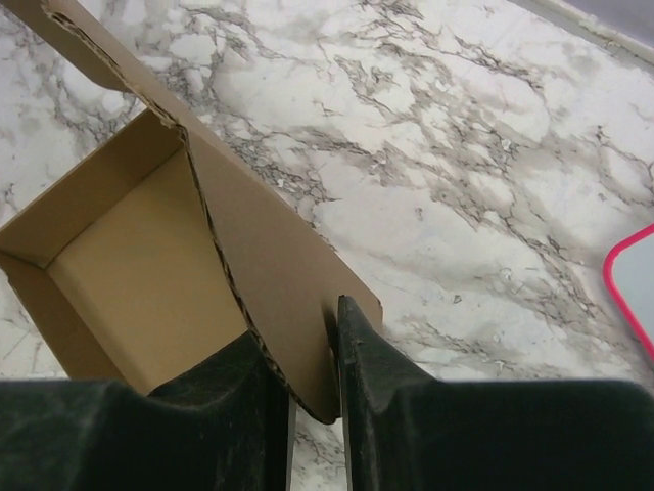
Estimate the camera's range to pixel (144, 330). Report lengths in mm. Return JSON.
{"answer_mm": 368}
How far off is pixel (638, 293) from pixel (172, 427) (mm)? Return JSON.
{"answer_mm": 349}
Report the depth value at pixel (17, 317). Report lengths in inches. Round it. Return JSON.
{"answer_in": 15}
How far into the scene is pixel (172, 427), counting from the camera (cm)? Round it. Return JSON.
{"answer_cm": 4}
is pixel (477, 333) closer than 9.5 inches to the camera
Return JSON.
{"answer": false}
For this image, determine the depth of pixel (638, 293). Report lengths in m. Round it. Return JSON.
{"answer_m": 0.30}
